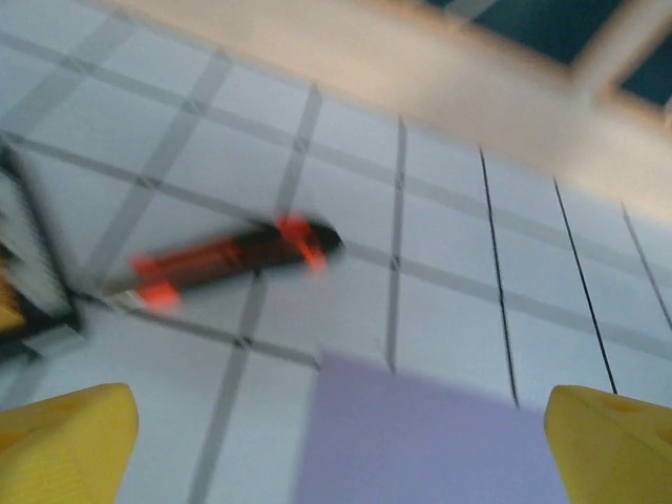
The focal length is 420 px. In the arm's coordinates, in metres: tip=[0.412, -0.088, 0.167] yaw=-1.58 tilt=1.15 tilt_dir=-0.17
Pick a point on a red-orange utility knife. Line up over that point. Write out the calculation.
Red-orange utility knife: at (226, 257)
Where the gripper would land: (233, 499)
Error right in the image: about -0.027 m
Error up in the image: about 0.135 m
Image right, in the arm's axes = (cos(yaw), sin(yaw)) = (cos(-1.58), sin(-1.58)) = (-0.009, -1.000)
Image up, in the arm's axes = (-sin(yaw), cos(yaw)) = (1.000, -0.009)
Move = error right * image right + error up * image up = -0.027 * (-0.009, -1.000) + 0.135 * (1.000, -0.009) = (0.135, 0.026) m
New position = tip + move = (0.412, -0.088) + (0.135, 0.026) = (0.547, -0.062) m
Distance to move = sqrt(0.135^2 + 0.026^2) = 0.137 m
Lined up already (within 0.02 m)? 0.137 >= 0.02, so no
